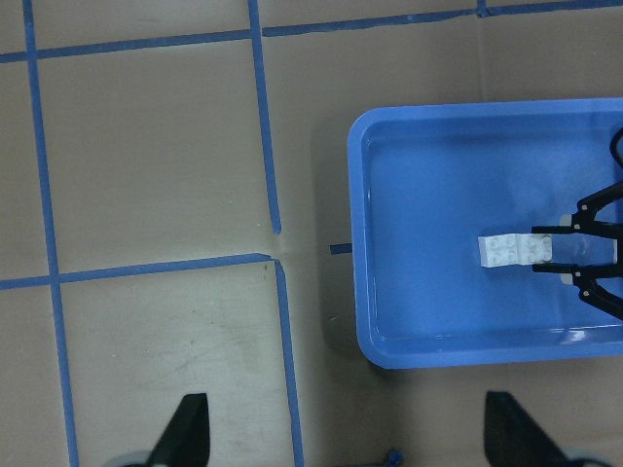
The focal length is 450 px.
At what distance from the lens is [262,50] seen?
0.486m

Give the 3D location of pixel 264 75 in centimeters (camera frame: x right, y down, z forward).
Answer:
(-5.6, -17.0, 48.6)

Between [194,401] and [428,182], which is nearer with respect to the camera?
[194,401]

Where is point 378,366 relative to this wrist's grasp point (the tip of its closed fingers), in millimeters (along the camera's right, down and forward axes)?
(56, 87, 330)

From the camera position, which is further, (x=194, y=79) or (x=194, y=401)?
(x=194, y=79)

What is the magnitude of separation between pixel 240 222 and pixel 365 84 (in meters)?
0.202

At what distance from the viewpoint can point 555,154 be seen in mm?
490

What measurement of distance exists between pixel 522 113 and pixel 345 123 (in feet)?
0.598

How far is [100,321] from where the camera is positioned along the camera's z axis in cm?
48.6

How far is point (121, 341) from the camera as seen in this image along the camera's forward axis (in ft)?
1.596

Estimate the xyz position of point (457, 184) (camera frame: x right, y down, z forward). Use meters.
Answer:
(0.153, -0.053, 0.489)

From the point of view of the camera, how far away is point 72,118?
484 mm

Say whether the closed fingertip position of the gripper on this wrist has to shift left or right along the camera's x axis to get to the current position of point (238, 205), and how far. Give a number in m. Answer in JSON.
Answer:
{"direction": "left", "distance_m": 0.096}

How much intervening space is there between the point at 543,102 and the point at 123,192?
17.75 inches

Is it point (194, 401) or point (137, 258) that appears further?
point (137, 258)

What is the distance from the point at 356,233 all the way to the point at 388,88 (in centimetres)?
16.5

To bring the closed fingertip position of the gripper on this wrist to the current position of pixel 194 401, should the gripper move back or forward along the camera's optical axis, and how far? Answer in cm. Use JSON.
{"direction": "back", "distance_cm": 2.3}

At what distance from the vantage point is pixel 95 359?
1.595ft

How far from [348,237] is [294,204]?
6.9 cm

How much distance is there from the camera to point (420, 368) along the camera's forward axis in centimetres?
46.3

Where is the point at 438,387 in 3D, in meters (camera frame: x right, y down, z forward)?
(0.134, 0.169, 0.492)

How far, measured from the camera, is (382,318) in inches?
19.24

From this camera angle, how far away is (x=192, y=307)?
487 millimetres

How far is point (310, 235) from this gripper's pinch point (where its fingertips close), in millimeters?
333

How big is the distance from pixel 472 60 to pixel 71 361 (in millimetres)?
544
